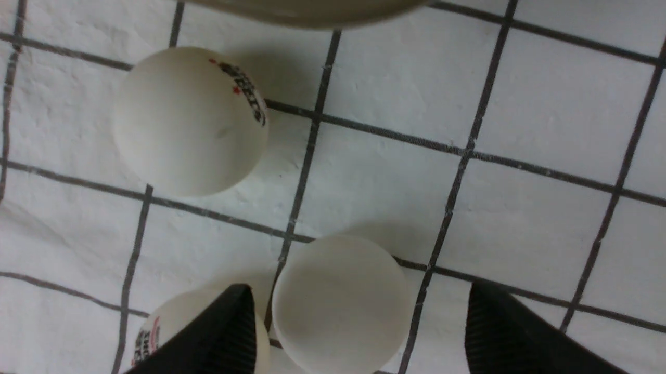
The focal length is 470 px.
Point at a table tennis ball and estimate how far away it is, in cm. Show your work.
Location: (190, 121)
Edges: (113, 121), (267, 121)
Apparent size = 267 - 113 = 154 px
Physical size ~ 3.8 cm
Depth = focal length * physical size / apparent size = 470 * 3.8 / 154 = 11.6 cm
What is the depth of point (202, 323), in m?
0.09
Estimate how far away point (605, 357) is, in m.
0.16
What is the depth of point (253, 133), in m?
0.12
